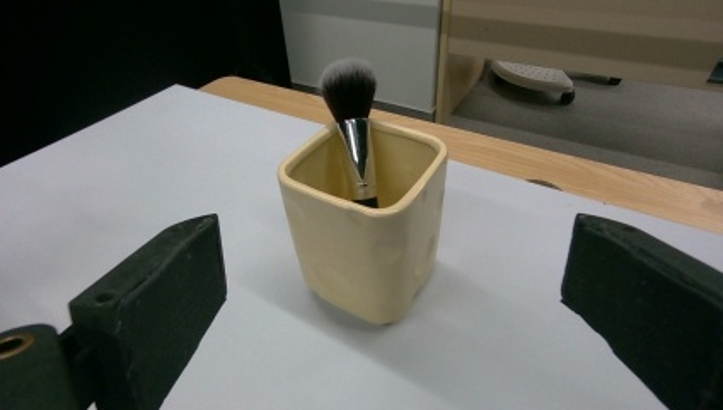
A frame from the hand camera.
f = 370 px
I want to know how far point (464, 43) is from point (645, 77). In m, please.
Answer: 0.578 metres
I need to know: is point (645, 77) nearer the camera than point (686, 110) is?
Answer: yes
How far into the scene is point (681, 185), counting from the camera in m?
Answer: 0.370 metres
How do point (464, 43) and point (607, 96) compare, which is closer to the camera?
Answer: point (464, 43)
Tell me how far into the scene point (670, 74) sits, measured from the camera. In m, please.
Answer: 1.085 metres
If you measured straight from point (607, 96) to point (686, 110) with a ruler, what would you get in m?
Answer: 0.302 metres
